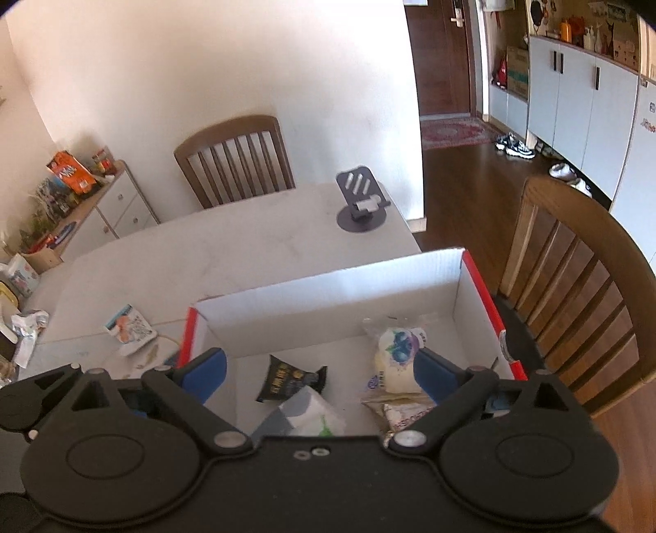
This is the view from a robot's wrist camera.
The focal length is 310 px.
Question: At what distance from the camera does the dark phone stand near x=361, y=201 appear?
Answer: About 44.2 cm.

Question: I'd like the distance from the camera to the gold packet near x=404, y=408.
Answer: Approximately 24.3 cm.

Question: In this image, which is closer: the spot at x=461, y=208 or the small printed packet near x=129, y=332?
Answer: The small printed packet near x=129, y=332 is closest.

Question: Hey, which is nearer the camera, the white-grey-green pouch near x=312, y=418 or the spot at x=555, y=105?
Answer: I'd say the white-grey-green pouch near x=312, y=418.

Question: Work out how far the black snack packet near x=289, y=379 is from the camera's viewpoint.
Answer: It's 29.7 cm away.

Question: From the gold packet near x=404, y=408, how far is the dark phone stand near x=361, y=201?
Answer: Just about 30.4 cm.

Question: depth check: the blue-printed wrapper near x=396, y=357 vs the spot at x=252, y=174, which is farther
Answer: Probably the spot at x=252, y=174.

